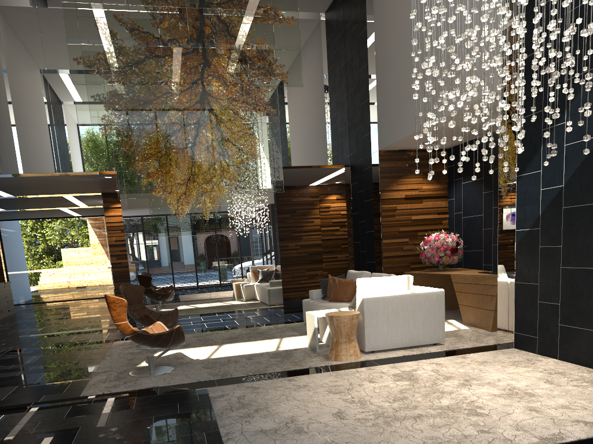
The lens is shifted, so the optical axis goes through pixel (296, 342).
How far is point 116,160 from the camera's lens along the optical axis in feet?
25.8

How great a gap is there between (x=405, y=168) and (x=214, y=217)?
11.1 ft

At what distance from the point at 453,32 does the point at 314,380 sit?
9.84 ft

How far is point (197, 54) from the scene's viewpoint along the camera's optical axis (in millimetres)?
7906

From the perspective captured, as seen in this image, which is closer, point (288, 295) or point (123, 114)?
point (123, 114)

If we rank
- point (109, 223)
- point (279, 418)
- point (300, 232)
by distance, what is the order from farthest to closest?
point (300, 232) → point (109, 223) → point (279, 418)

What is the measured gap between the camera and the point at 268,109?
831 cm

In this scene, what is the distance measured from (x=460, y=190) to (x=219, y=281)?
4595 mm

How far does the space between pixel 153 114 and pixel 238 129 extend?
135cm

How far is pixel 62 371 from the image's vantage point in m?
6.01

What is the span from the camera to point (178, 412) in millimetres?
4134

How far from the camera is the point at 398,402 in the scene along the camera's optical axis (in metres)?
3.98

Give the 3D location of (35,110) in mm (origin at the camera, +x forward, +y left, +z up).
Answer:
(8276, 4333, 3845)

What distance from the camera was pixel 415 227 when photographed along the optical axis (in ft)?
28.9

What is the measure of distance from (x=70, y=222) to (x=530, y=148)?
618 inches

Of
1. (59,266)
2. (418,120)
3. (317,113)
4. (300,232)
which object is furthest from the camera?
(59,266)

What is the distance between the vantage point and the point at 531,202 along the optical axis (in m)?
5.08

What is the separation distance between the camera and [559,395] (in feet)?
12.8

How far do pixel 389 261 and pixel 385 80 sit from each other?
2.88 m

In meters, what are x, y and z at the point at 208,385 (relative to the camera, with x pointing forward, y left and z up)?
(4.93, 0.87, -0.43)

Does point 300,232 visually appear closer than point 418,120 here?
No

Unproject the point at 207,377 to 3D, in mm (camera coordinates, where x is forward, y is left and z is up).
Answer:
(5194, 925, -376)

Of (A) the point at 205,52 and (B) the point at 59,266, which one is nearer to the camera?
(A) the point at 205,52
